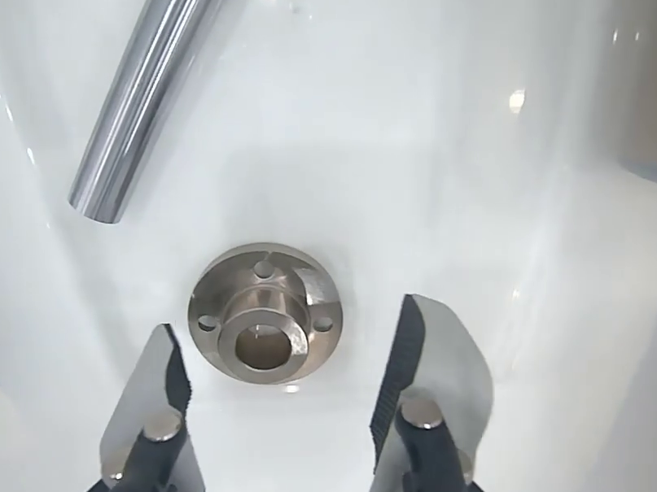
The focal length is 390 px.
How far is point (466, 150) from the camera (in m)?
0.133
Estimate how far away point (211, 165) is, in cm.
13.5
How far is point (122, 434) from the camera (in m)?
0.087
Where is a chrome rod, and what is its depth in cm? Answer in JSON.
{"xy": [159, 50], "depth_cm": 11.3}
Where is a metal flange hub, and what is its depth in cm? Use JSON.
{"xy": [264, 323], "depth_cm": 14.1}
